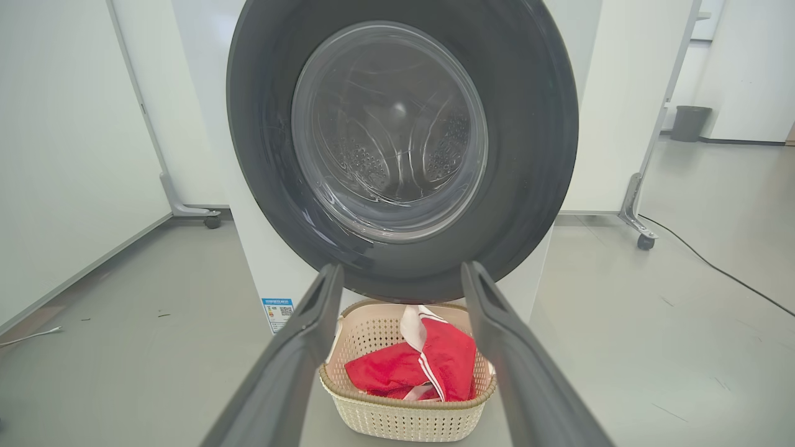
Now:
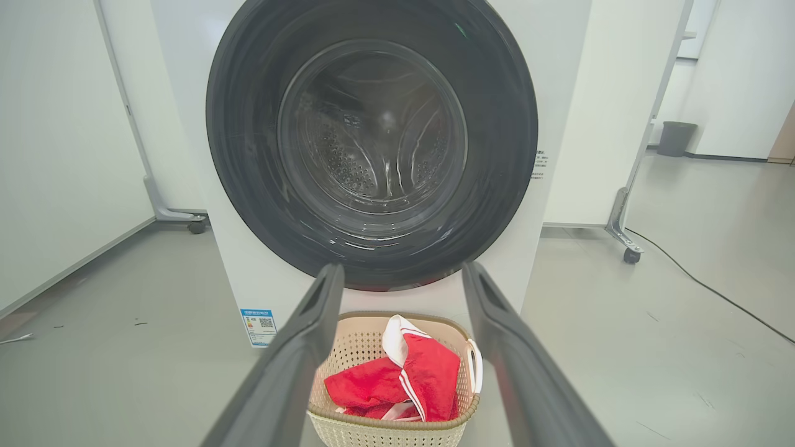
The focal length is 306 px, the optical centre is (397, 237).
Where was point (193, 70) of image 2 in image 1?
[212, 66]
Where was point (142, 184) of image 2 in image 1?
[158, 180]
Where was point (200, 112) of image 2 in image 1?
[219, 107]
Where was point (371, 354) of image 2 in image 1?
[389, 340]
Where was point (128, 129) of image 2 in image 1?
[143, 127]
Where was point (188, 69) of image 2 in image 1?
[207, 65]
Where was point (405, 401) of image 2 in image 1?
[424, 383]
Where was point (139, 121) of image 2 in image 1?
[153, 119]
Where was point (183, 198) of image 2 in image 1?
[199, 193]
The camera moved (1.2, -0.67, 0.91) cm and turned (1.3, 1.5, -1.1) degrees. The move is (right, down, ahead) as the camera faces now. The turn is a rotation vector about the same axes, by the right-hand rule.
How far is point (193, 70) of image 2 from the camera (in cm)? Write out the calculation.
Match in image 1: (212, 66)
Lens distortion: small
Corrected for the turn = (212, 66) rotated by (-1.3, -1.5, 1.1) degrees = (207, 69)
Parallax in x = 207 - 193 = 14 px
Pixels from centre = 207 - 397 = -190 px
Depth = (focal length * move right - pixels from centre * move ahead) / parallax = (306 * 1.2 - (-190) * 0.91) / 14 = (367.2 - (-172.9)) / 14 = 540.1 / 14 = 38.6 cm
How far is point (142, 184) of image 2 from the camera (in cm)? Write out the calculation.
Match in image 1: (158, 180)
Lens distortion: small
Corrected for the turn = (158, 180) rotated by (-1.3, -1.5, 1.1) degrees = (147, 181)
Parallax in x = 147 - 142 = 5 px, too small to triangulate
Estimated depth ≈ 95.9 cm
